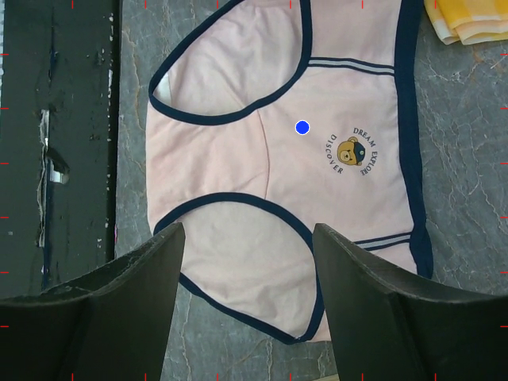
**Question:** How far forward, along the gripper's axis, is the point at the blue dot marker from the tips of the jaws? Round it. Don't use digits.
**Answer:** twelve centimetres

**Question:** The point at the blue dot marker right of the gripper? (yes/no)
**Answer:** yes

